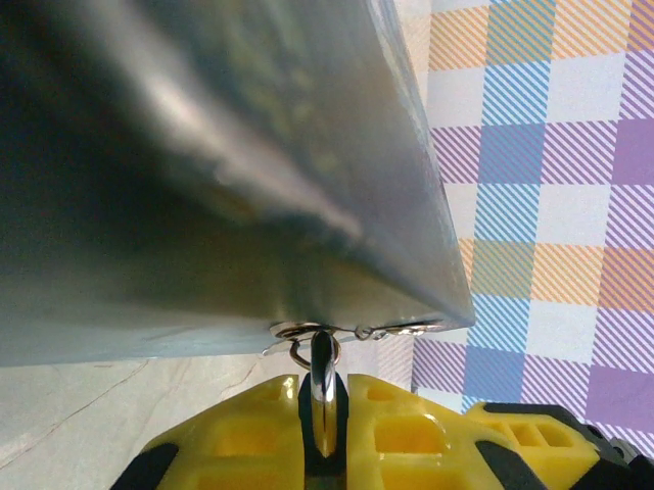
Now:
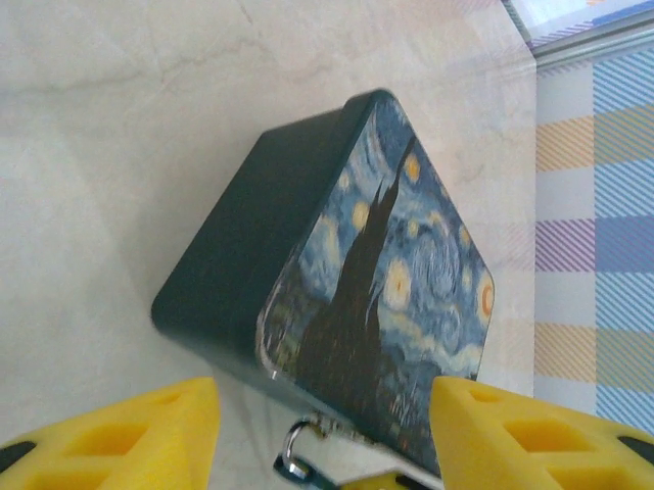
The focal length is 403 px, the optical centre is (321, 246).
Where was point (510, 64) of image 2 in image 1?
out of view
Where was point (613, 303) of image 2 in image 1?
[491, 215]
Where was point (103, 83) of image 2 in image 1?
out of view
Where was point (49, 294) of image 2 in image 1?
out of view
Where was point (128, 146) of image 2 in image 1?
out of view
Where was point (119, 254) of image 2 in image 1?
out of view
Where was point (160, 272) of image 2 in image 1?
out of view
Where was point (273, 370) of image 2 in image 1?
moved
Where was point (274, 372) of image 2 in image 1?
moved
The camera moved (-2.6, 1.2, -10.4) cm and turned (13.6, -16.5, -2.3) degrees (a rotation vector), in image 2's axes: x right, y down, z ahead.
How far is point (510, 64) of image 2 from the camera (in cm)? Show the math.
Match in image 1: out of view, so can't triangulate
Estimated depth ≈ 56.7 cm
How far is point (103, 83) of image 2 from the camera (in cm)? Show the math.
Match in image 1: out of view, so can't triangulate
Estimated depth ≈ 15.6 cm
